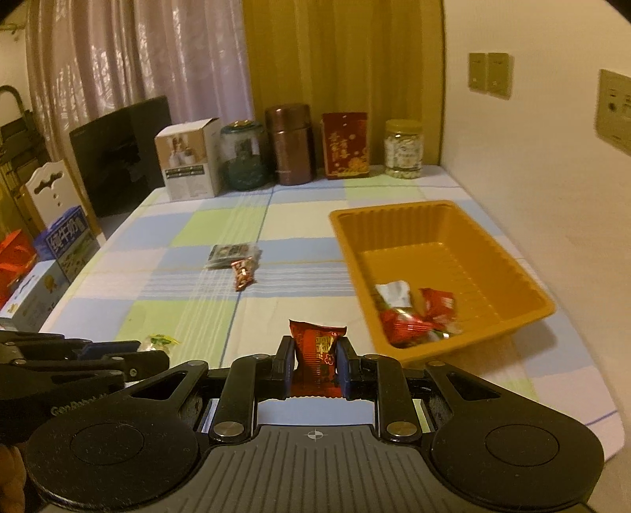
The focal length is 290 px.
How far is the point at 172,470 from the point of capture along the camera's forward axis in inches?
1.61

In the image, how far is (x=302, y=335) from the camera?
0.141 m

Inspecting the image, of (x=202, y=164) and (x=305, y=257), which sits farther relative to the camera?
(x=202, y=164)

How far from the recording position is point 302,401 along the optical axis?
27.1 centimetres

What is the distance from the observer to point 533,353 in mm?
273

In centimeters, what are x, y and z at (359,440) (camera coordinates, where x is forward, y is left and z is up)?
(5.4, -0.9, -3.5)

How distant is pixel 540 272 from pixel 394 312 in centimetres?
31.2

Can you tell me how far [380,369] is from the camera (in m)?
0.085

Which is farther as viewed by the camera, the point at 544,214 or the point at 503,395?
the point at 544,214

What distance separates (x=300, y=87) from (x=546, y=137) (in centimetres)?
57.2

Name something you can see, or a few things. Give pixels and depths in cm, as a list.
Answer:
- red snack [318, 360]: 13.2 cm

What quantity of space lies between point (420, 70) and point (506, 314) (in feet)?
2.103

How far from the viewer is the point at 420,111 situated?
2.189ft

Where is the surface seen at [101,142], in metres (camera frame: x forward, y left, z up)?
(0.737, 0.720, 0.444)

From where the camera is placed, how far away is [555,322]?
0.983 feet

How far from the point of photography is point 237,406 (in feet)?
0.212

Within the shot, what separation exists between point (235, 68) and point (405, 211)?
53.64 inches

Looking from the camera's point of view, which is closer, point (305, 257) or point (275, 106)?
point (305, 257)
